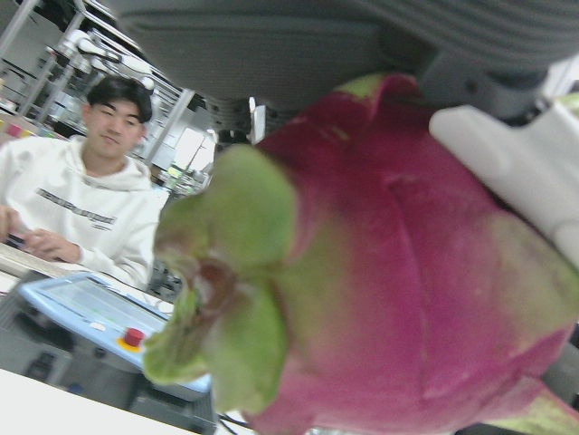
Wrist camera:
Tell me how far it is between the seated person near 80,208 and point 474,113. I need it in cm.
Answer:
around 120.5 cm
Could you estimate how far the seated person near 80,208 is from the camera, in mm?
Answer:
around 1121 mm
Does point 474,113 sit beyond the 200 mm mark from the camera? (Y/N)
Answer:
N
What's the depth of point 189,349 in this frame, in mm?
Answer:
around 84 mm
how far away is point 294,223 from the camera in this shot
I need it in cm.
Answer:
around 7.6 cm
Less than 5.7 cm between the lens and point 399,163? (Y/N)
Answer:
N
